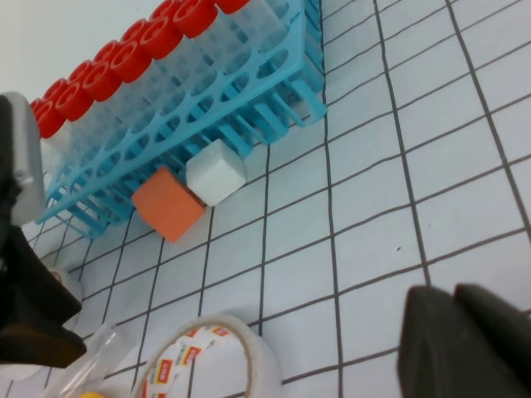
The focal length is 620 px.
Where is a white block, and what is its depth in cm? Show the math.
Pixel: (216, 172)
Edges: (191, 191), (238, 155)
Size in pixels = √((238 - 191)² + (191 - 155)²) = 59 px
Real size ≈ 4.3 cm
Depth = focal length · real size / size in pixels = 620 · 4.3 / 59 = 45.2 cm
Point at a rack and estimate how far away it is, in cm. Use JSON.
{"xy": [294, 100], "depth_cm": 44.1}
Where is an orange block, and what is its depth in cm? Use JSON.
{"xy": [168, 202], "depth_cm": 43.2}
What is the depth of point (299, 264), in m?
0.351
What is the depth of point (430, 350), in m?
0.091
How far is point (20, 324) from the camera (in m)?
0.307
